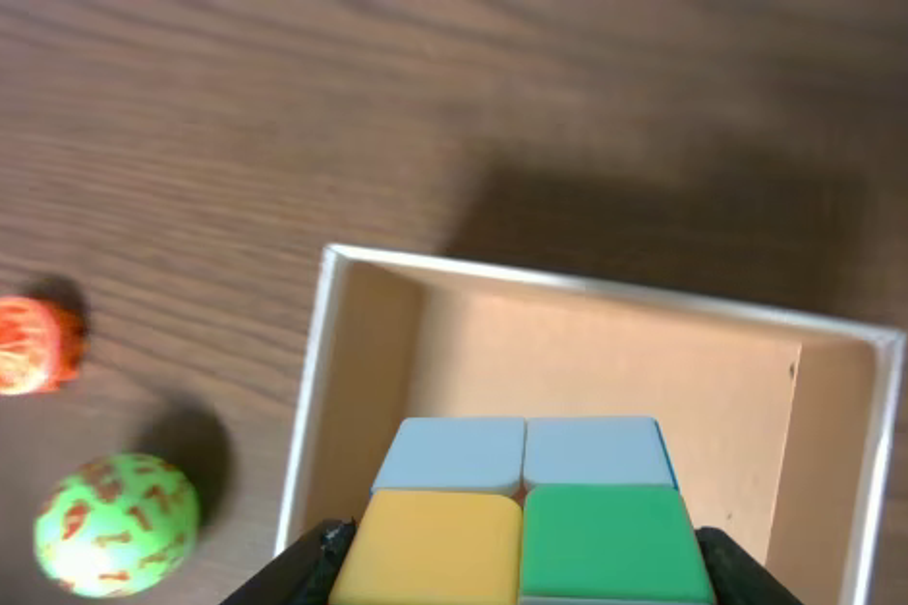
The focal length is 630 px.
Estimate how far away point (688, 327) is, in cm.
28.8
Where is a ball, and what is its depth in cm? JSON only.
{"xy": [118, 518], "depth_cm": 27.7}
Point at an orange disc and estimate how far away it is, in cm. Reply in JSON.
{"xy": [24, 335], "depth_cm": 32.3}
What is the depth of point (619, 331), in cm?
29.4
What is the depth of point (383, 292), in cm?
25.5
